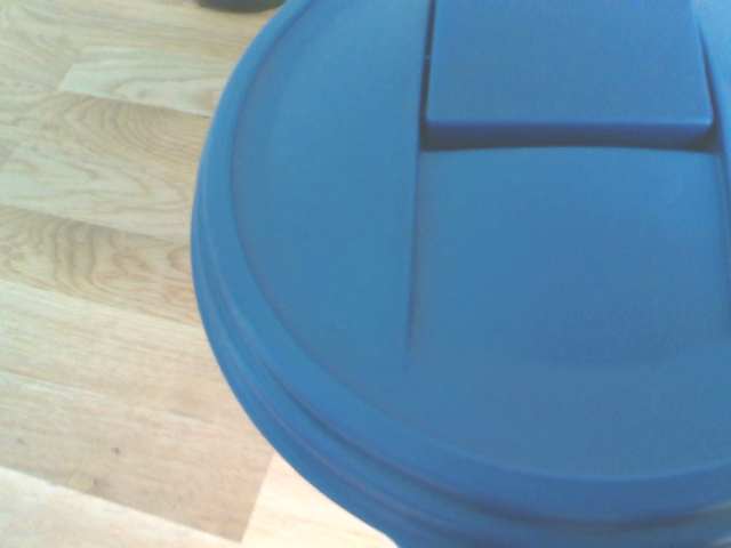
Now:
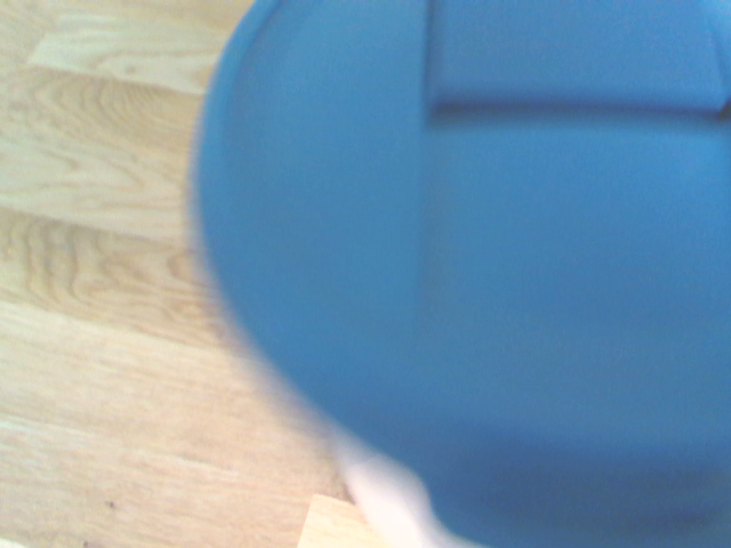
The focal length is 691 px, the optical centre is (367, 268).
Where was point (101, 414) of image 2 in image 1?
[110, 379]
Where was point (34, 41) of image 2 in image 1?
[63, 70]
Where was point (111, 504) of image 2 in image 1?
[116, 449]
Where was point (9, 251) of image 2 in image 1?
[40, 248]
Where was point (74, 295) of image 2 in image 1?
[92, 282]
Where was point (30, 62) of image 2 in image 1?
[60, 88]
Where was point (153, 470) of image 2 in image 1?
[150, 423]
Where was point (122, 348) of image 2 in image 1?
[129, 326]
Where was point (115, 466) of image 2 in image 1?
[121, 420]
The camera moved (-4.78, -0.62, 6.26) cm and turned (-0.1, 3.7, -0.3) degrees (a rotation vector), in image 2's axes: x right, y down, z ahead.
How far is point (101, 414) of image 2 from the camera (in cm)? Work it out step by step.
Match in image 1: (110, 379)
Lens distortion: small
Corrected for the turn = (110, 379) rotated by (0.1, -3.7, 0.3) degrees = (57, 379)
Disparity in x = 57 − 101 = -44 px
Pixels from centre = 57 − 367 = -310 px
Depth = (focal length × move right − pixels from centre × move ahead) / disparity = (691 × (-4.78) − (-310) × 6.26) / (-44) = (-3302.98 − (-1940.6)) / (-44) = -1362.38 / (-44) = 31.0 cm
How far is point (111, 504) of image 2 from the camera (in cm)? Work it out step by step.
Match in image 1: (116, 449)
Lens distortion: small
Corrected for the turn = (116, 449) rotated by (0.1, -3.7, 0.3) degrees = (63, 451)
Disparity in y = 451 − 504 = -53 px
Pixels from centre = 451 − 268 = 183 px
Depth = (focal length × move down − pixels from centre × move ahead) / disparity = (691 × (-0.62) − 183 × 6.26) / (-53) = (-428.42 − 1145.58) / (-53) = -1574 / (-53) = 29.7 cm
